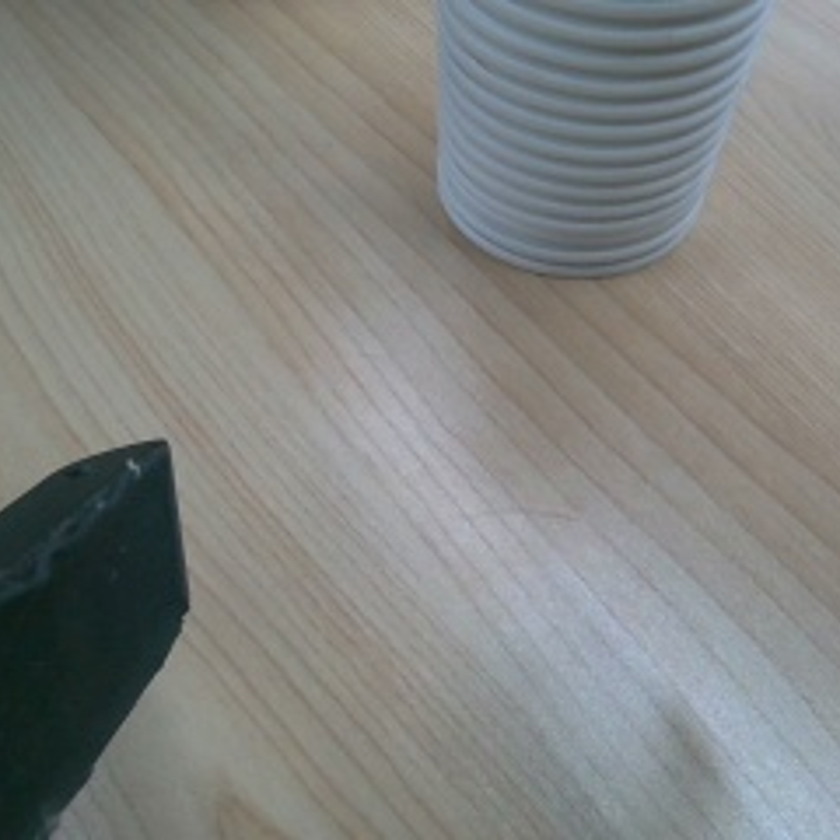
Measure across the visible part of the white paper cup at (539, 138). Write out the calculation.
Actual span ≈ 6.7 cm
Opposite edges: (439, 138), (722, 138)
Span in the image = 722 − 439 = 283 px
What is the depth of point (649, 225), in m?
0.185
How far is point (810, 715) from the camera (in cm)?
14.0
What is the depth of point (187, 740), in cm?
13.4
